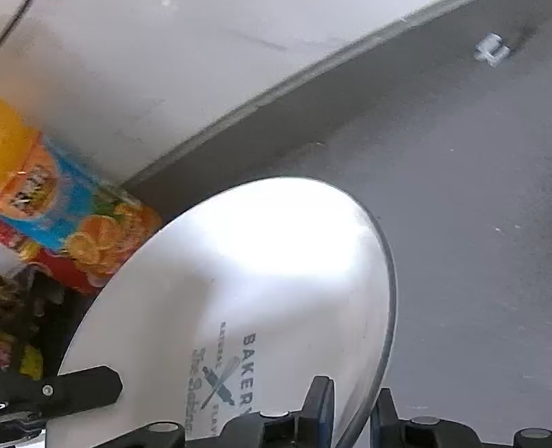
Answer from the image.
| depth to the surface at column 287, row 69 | 39 cm |
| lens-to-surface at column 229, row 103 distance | 42 cm |
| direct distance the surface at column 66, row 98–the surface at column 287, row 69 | 19 cm |
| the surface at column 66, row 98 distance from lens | 41 cm |
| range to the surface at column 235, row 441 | 8 cm |
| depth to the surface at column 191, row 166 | 45 cm |
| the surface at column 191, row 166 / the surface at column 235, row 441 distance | 39 cm |
